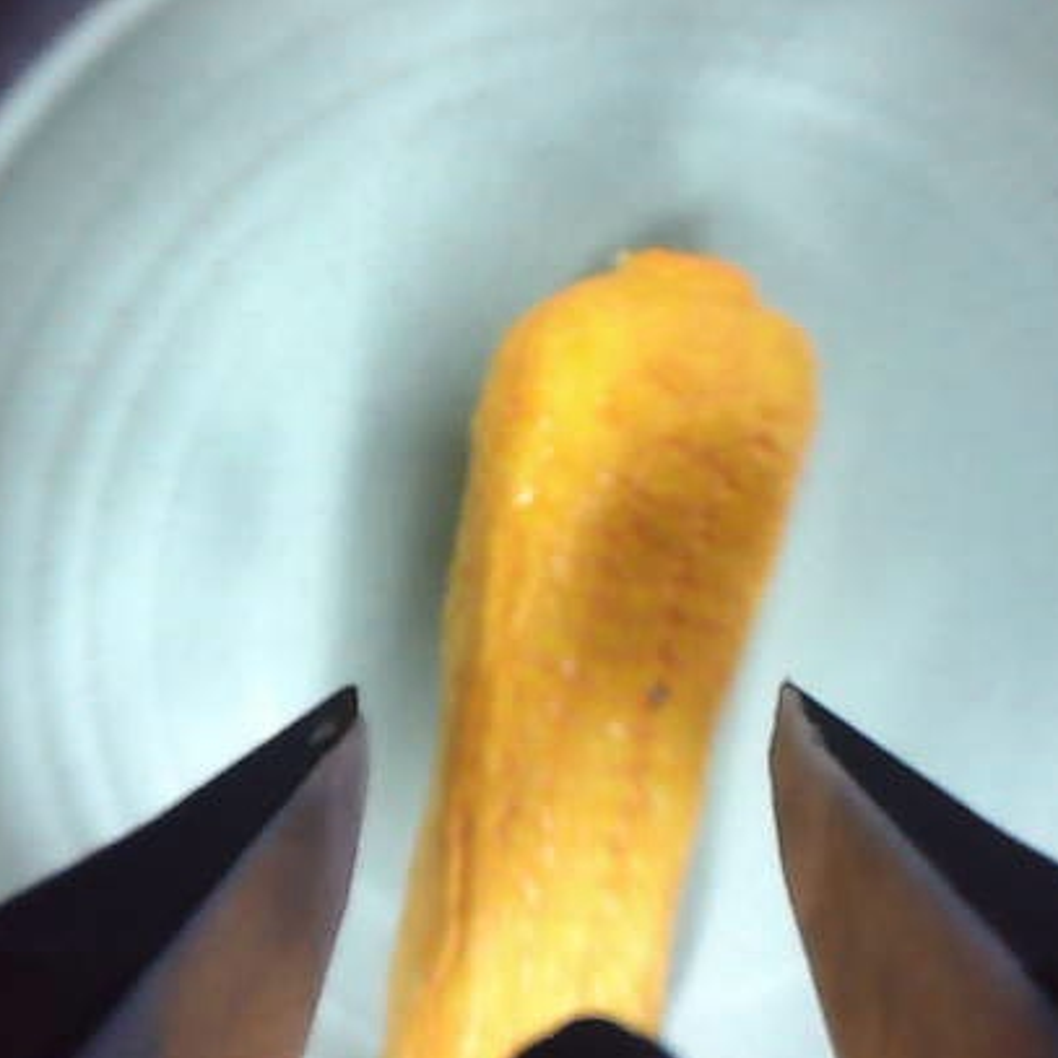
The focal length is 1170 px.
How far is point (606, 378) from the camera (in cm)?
13.2
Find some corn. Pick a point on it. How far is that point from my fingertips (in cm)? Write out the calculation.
Where the fingertips would meet: at (573, 716), depth ≈ 13.4 cm
Corn: at (617, 648), depth ≈ 13.5 cm
Forward = object depth - fingertip depth = 13.5 - 13.4 = 0.1 cm
Right of the fingertips ≈ 0.5 cm
Down from the fingertips ≈ -0.8 cm
Distance = √(forward² + right² + down²) = √(0.1² + 0.5² + (-0.8)²) = 0.9 cm
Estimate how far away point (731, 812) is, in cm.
17.8
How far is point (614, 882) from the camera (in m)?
0.14
